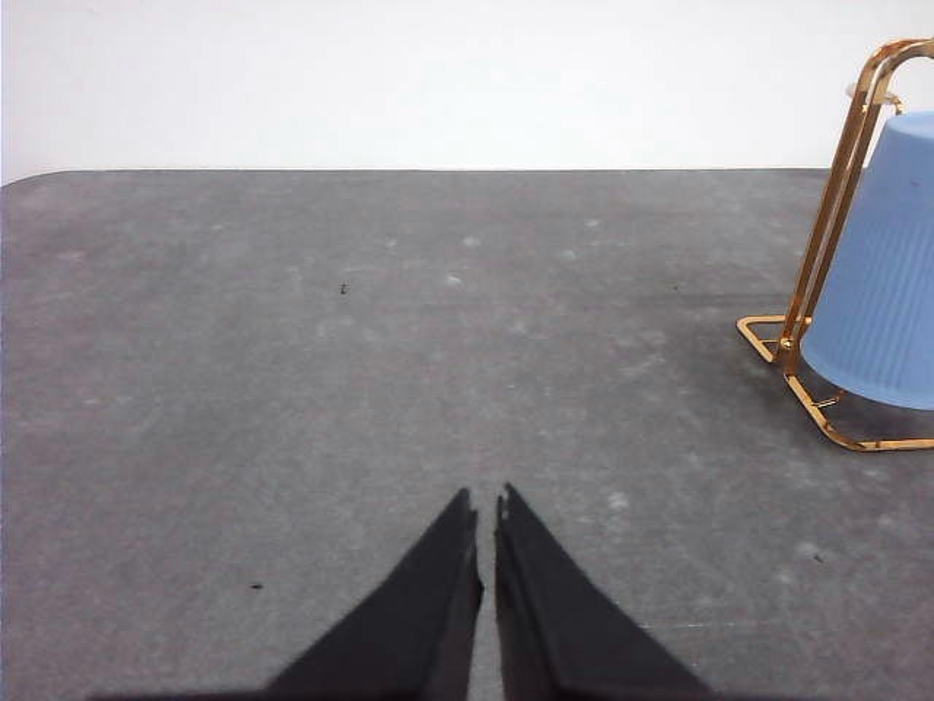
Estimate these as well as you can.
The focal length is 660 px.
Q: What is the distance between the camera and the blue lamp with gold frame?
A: 0.294 m
